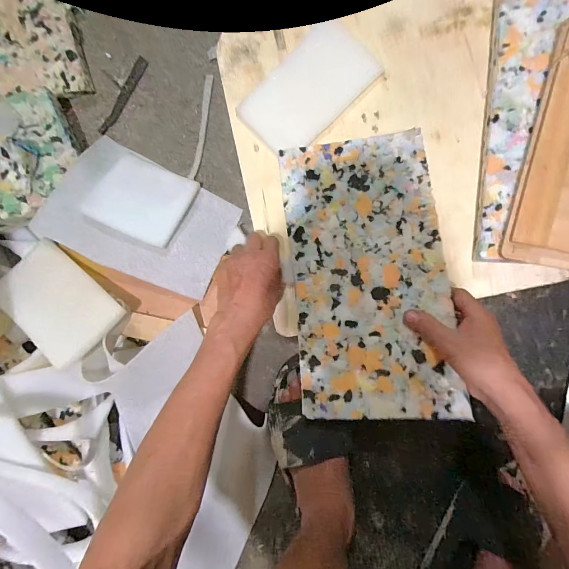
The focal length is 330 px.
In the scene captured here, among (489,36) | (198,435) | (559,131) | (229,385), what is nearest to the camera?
(198,435)

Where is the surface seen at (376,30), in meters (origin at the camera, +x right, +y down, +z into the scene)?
(0.126, -0.350, 0.454)

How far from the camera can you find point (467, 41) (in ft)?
1.482

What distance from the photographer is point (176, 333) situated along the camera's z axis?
1.456 feet

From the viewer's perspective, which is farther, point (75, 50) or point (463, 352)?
point (75, 50)

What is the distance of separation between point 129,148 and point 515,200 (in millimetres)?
541

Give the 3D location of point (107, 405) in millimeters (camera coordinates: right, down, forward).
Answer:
(-247, 168, 460)

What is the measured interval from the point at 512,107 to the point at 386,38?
19.1 cm

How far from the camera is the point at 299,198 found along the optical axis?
1.428ft

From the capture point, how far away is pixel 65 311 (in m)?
0.464

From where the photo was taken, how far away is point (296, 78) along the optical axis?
18.59 inches

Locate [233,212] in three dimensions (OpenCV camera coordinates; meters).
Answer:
(-0.076, -0.107, 0.491)

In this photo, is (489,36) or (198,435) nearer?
(198,435)

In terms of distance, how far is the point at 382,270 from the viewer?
411 mm

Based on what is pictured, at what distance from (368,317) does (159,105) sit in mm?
442

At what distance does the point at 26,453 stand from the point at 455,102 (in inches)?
28.92

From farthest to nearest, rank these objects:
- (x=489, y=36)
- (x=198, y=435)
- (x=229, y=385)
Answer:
(x=489, y=36) → (x=229, y=385) → (x=198, y=435)

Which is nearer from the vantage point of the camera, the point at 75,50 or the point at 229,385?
the point at 229,385

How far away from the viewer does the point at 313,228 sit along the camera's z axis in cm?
43.3

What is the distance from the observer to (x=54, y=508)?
44.4cm

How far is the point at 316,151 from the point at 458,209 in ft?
0.705

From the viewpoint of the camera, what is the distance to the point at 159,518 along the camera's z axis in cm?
25.1

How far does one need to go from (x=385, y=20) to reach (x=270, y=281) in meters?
0.398
